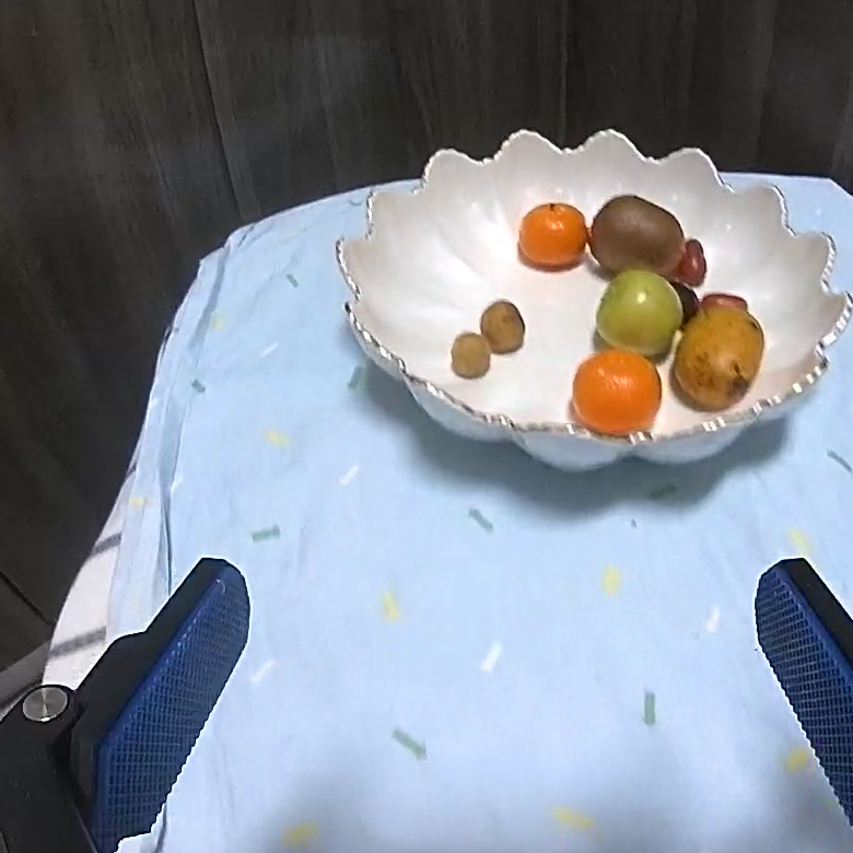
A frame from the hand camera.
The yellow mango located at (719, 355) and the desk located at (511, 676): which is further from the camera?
The yellow mango.
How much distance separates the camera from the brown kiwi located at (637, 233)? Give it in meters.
0.402 m.
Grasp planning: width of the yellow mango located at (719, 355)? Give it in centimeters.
4.6 cm.
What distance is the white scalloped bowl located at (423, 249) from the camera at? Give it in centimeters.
41.8 cm.
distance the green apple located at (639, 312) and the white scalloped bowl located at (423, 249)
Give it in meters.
0.146 m.
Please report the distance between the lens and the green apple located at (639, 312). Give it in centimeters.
35.2 cm.
